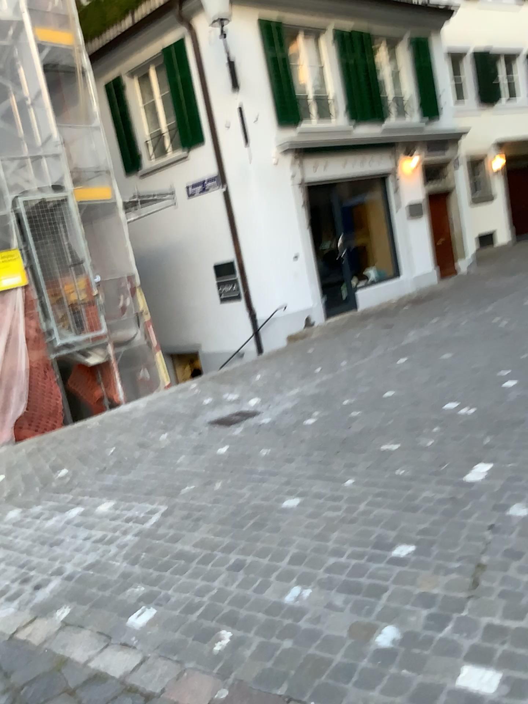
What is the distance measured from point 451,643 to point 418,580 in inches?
15.0

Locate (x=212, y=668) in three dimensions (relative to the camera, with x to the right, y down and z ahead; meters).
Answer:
(-0.18, 1.15, 2.08)

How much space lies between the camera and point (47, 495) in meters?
4.25

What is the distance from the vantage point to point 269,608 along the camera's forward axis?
2336mm

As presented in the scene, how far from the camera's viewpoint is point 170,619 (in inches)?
95.0

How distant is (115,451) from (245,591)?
106 inches

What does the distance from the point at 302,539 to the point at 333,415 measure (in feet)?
6.63

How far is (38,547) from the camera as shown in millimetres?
3400

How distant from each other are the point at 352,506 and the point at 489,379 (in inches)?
88.6

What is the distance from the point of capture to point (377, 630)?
2.07 meters

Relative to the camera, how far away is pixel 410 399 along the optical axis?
473 centimetres

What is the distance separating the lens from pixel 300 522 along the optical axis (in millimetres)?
2988

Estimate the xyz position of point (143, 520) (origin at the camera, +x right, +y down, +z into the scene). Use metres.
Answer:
(-0.71, 1.04, 3.47)

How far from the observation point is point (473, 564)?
2330 millimetres

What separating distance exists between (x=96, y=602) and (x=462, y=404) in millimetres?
2877

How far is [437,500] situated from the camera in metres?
2.92

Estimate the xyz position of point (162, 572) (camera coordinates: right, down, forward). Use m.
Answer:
(-0.48, 1.10, 2.81)
